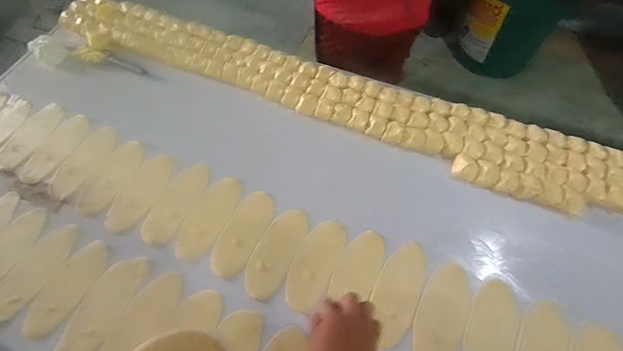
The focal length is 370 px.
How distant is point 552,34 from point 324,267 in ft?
5.598

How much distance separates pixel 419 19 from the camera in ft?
3.480

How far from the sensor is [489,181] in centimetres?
73.3

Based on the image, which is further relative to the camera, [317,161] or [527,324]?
[317,161]

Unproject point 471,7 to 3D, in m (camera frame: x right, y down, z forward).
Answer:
(0.745, -0.781, 1.689)

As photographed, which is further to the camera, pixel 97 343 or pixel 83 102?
pixel 83 102

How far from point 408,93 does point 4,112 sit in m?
0.957

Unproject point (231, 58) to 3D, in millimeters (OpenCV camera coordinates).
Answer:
(-195, -288, 908)

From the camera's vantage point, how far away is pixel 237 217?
74.2 centimetres

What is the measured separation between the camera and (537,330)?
0.596 meters

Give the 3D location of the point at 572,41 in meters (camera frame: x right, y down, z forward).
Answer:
(1.214, -0.623, 1.680)

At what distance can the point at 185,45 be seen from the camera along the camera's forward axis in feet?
3.051

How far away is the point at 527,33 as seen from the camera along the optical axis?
1670 mm

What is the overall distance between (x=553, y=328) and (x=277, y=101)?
68.5 centimetres

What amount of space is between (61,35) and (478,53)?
1732mm

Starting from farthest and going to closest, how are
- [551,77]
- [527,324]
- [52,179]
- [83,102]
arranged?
[551,77]
[83,102]
[52,179]
[527,324]

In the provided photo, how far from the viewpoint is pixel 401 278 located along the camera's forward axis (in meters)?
0.667

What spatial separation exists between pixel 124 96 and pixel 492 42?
164.5 centimetres

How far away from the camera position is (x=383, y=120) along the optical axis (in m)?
0.789

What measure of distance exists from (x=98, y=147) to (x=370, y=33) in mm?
792

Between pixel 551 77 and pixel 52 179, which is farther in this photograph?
pixel 551 77

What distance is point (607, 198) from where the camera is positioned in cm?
69.3

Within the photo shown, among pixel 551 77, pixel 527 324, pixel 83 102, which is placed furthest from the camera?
pixel 551 77
